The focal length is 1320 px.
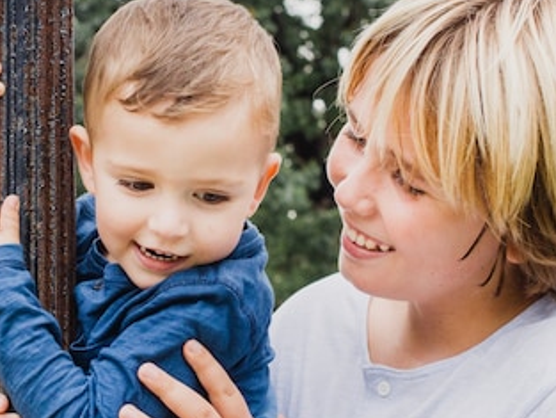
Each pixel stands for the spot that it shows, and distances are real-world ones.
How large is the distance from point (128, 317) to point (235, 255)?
0.67ft

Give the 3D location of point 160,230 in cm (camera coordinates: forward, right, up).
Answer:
(195, -17, -3)

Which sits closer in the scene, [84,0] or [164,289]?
[164,289]

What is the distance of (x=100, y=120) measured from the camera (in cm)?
203

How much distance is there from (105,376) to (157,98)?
413mm

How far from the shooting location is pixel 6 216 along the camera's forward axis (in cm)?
201

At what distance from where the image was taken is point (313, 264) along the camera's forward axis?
1205cm

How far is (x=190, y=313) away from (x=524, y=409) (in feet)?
1.66

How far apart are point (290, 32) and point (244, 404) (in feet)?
36.4

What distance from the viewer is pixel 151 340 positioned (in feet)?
6.37

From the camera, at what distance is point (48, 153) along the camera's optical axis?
207 cm

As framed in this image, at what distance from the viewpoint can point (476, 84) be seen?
6.23ft

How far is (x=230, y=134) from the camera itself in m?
1.99

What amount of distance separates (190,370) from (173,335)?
0.07 metres

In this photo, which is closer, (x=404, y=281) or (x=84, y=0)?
(x=404, y=281)

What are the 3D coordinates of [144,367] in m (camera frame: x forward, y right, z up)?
(1.93, -0.20, -0.23)

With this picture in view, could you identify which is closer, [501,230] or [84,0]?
[501,230]

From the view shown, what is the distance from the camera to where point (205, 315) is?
1.97m

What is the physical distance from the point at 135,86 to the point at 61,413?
491 millimetres

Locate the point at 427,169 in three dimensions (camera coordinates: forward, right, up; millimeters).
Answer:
(1921, 216, 57)

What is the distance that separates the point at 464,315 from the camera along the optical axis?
2.10 meters
